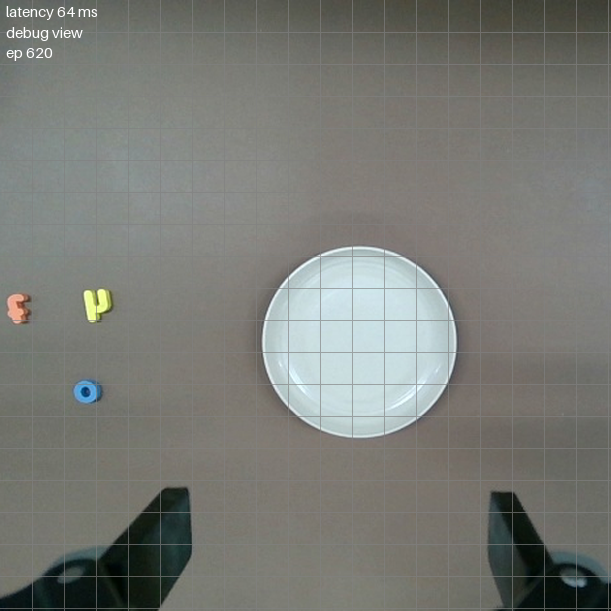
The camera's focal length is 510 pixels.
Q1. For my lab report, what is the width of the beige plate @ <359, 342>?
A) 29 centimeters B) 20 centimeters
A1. B)

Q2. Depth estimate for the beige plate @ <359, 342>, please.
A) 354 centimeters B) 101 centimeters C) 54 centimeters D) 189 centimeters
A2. C)

